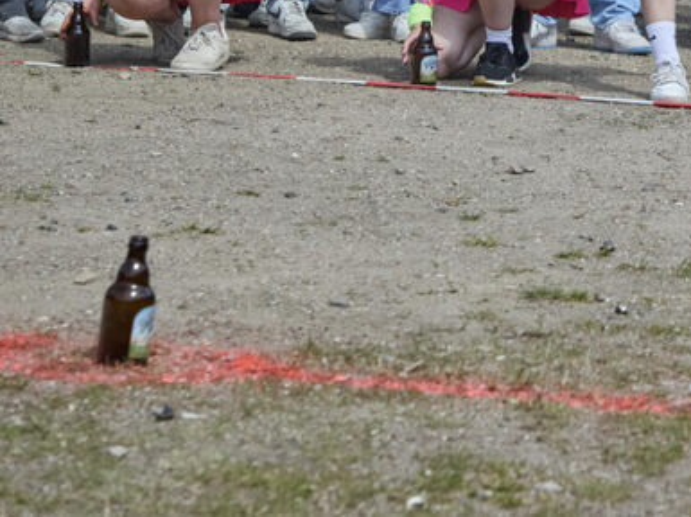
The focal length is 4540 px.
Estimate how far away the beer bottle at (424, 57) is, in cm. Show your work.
Endpoints: (426, 23), (424, 84)
True size ≈ 22.1 cm
Size in the image = √((426 - 424)² + (84 - 23)²) = 61 px
Distance from the camera = focal length × true size / size in the image = 4540 × 22.1 / 61 = 1644.8 cm
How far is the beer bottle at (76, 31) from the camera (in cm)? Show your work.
Endpoints: (77, 2), (76, 67)
True size ≈ 23.9 cm
Size in the image = √((77 - 76)² + (67 - 2)²) = 65 px
Distance from the camera = focal length × true size / size in the image = 4540 × 23.9 / 65 = 1669.3 cm
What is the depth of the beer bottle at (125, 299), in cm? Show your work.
Endpoints: (138, 234), (121, 364)
True size ≈ 24.9 cm
Size in the image = √((138 - 121)² + (364 - 234)²) = 131 px
Distance from the camera = focal length × true size / size in the image = 4540 × 24.9 / 131 = 862.9 cm
